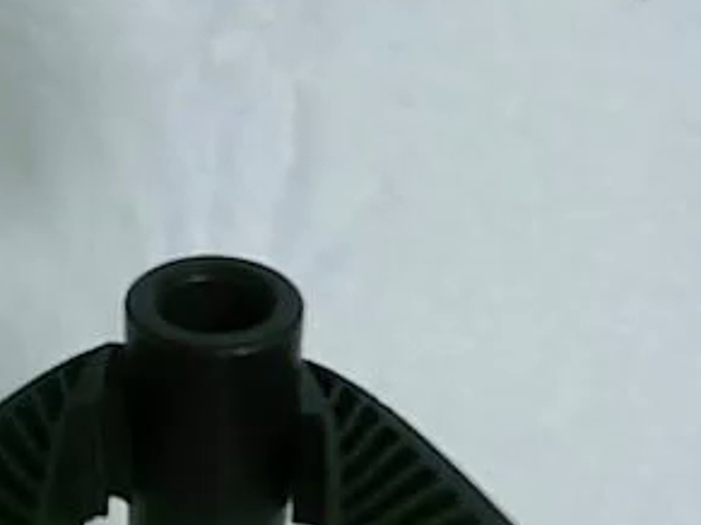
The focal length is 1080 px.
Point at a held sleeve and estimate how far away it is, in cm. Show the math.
Location: (218, 355)
Opposite edges: (124, 433), (305, 428)
Apparent size = √((305 − 124)² + (433 − 428)²) = 181 px
Physical size ≈ 2.1 cm
Depth = focal length × physical size / apparent size = 1080 × 2.1 / 181 = 12.5 cm
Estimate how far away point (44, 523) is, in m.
0.101
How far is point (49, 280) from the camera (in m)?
0.176
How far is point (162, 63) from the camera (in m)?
0.169
